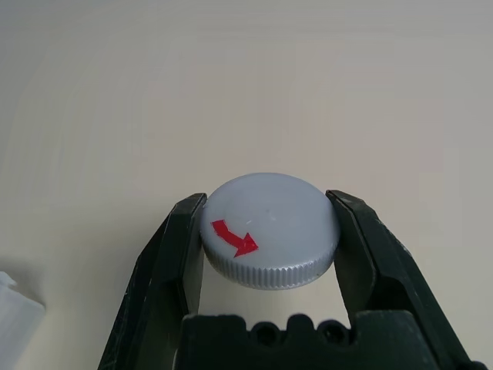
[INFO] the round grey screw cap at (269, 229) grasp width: 5 centimeters
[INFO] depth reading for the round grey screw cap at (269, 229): 10 centimeters
